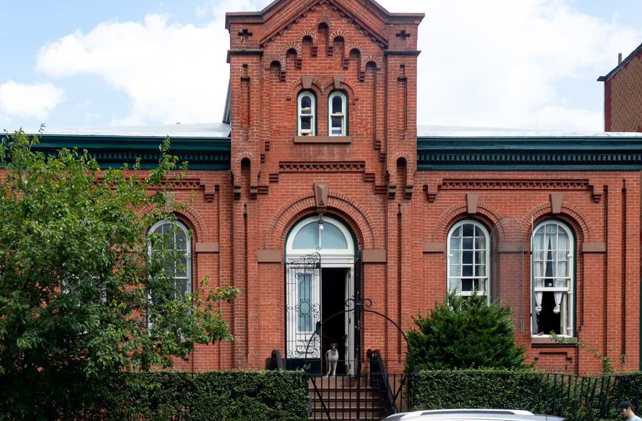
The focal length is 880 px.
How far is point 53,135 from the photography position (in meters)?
17.9

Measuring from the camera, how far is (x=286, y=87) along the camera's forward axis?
1889 centimetres

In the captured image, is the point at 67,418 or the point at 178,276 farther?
the point at 178,276

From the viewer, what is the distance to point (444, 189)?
760 inches

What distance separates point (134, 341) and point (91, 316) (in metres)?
0.75

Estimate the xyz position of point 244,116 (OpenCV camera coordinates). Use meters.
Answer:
(-1.62, -1.98, 18.60)

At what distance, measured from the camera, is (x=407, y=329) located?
732 inches

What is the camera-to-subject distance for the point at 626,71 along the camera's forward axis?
3248 cm

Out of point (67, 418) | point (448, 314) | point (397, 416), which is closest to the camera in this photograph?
point (397, 416)

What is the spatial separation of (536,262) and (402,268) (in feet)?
10.1

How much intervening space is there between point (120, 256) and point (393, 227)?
25.0ft

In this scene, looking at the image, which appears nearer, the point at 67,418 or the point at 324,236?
the point at 67,418

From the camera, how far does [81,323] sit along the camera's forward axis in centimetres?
1200

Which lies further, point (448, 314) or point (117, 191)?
point (448, 314)

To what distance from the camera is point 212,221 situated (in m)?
18.7

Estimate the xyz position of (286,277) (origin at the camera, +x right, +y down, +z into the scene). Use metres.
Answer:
(-0.75, 1.44, 18.84)

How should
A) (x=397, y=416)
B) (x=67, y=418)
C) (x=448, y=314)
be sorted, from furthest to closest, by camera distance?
(x=448, y=314), (x=67, y=418), (x=397, y=416)

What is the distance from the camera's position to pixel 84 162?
13.8m

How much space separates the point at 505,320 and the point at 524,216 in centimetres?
321

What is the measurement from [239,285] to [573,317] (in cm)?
728

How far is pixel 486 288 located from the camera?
63.8 feet

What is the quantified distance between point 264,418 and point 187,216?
18.6 feet

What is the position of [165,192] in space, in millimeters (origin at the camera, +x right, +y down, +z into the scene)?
(-3293, -392, 18543)
